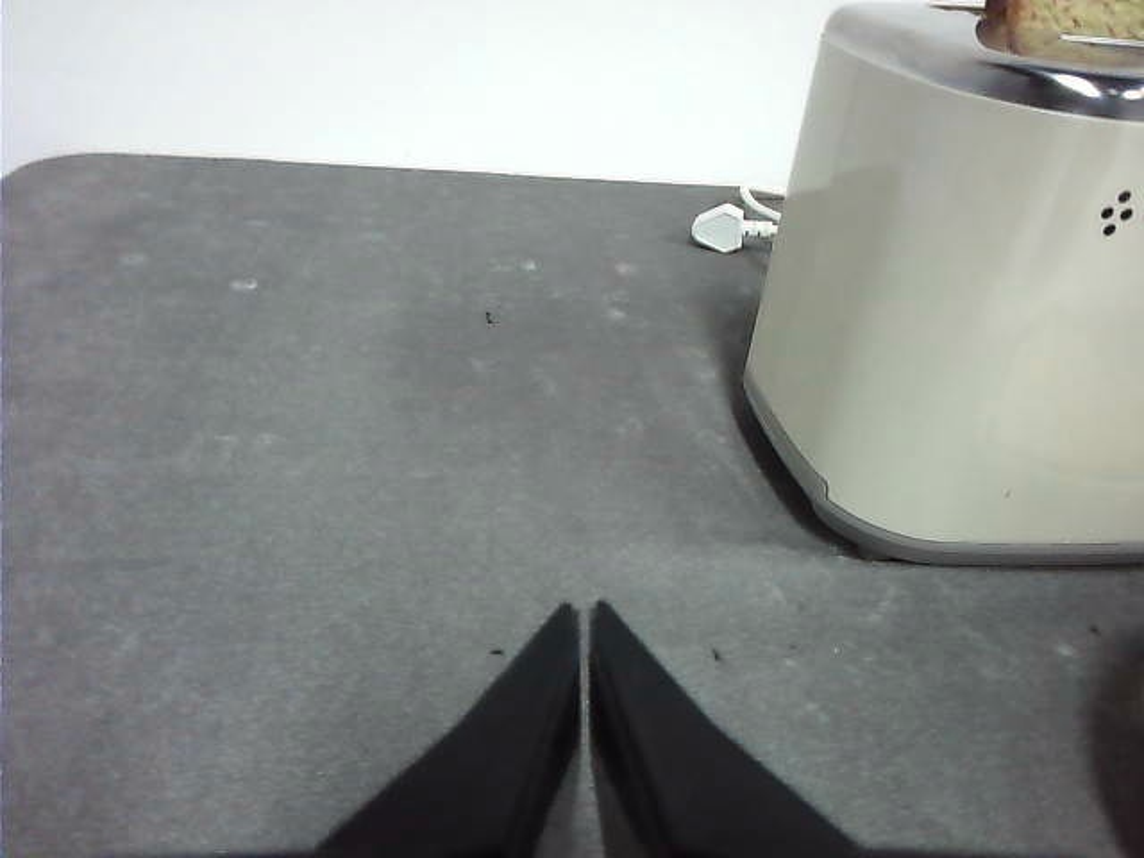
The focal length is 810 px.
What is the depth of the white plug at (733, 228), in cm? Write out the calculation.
Real size ≈ 3.4 cm
Edges: (723, 203), (741, 247)
Apparent size = √((741 - 723)² + (247 - 203)²) = 48 px
Distance = focal length · real size / apparent size = 810 · 3.4 / 48 = 57.4 cm
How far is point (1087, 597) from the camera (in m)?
0.319
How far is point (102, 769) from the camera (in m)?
0.224
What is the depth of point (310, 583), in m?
0.288
